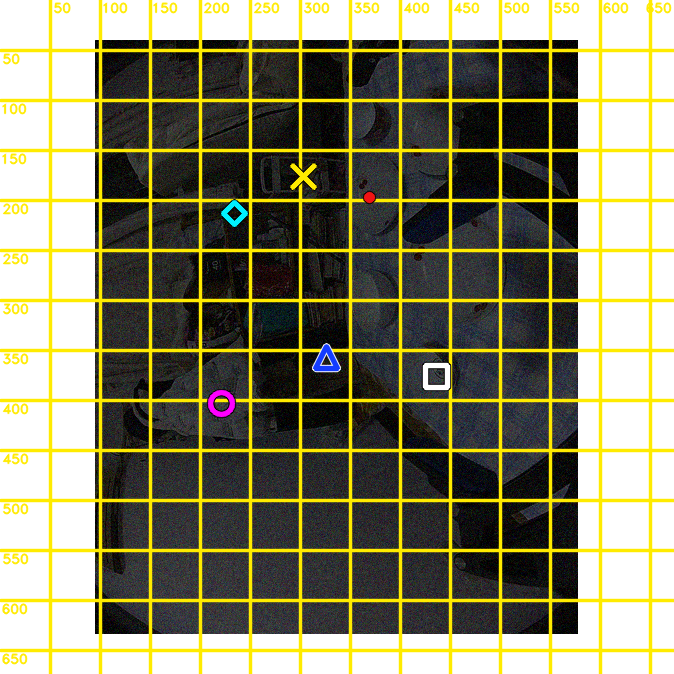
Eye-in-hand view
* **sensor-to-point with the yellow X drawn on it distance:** 33.6 in
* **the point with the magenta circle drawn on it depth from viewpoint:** 32.5 in
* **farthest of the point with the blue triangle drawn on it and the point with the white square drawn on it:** The point with the blue triangle drawn on it
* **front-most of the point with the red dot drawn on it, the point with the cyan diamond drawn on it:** The point with the red dot drawn on it
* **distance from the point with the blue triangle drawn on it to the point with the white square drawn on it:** 34.8 in
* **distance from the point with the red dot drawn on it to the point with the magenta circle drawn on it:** 34.7 in
